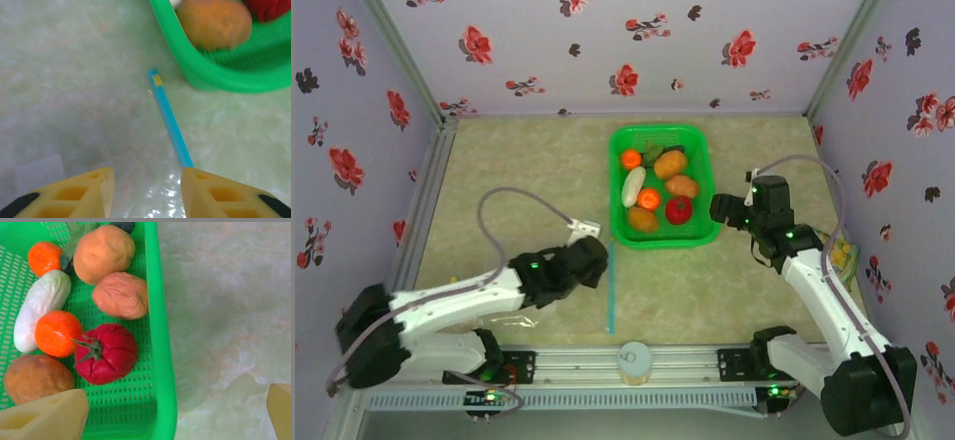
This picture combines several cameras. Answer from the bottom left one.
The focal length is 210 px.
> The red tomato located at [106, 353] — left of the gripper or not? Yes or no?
Yes
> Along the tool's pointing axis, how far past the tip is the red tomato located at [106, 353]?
11.5cm ahead.
